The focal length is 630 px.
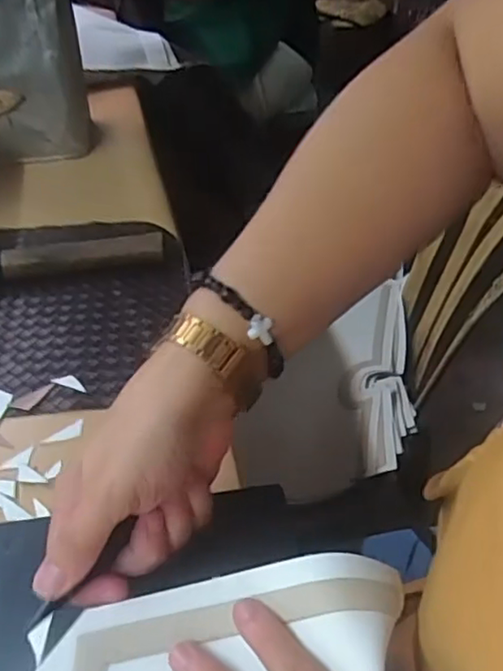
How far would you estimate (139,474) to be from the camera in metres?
0.26

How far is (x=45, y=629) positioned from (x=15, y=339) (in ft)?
0.87

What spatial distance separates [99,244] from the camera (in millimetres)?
539

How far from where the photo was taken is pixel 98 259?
1.758ft

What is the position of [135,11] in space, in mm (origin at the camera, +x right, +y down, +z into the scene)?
(-196, -516, 1134)

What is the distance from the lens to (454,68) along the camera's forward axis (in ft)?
1.03

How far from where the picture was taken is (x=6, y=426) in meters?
0.41

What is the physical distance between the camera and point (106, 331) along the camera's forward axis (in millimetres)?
485

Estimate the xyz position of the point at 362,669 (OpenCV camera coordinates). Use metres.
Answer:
(0.044, 0.133, 0.234)

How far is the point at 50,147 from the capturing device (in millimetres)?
686

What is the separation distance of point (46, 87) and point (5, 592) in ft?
1.68

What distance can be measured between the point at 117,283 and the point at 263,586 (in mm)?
323

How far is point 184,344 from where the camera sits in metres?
0.29

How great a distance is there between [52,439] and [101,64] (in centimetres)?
57.3

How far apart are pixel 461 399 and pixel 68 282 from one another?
1.16 m

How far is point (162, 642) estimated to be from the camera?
0.854ft

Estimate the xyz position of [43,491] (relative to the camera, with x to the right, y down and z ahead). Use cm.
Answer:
(-12.8, 9.6, 36.9)

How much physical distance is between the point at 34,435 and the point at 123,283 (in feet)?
0.54
